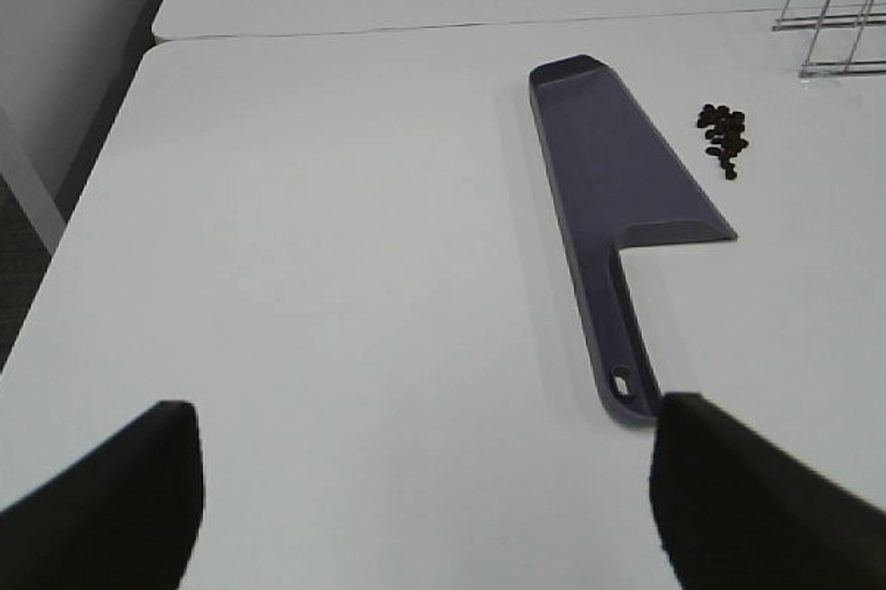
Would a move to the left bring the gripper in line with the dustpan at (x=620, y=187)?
no
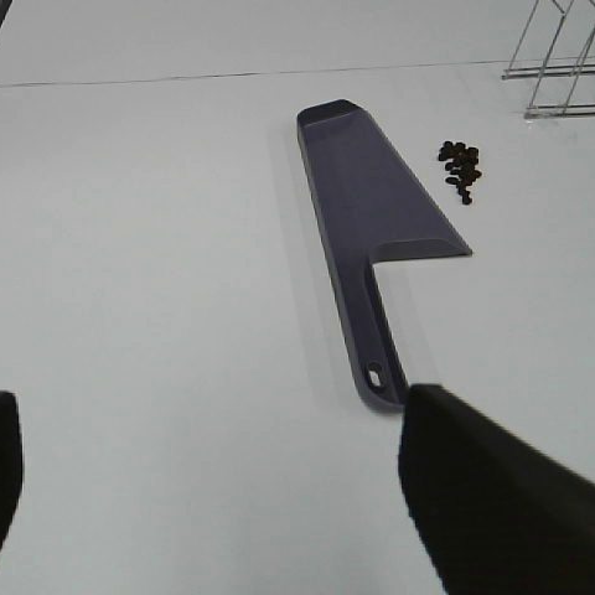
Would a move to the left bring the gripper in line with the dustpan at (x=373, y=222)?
no
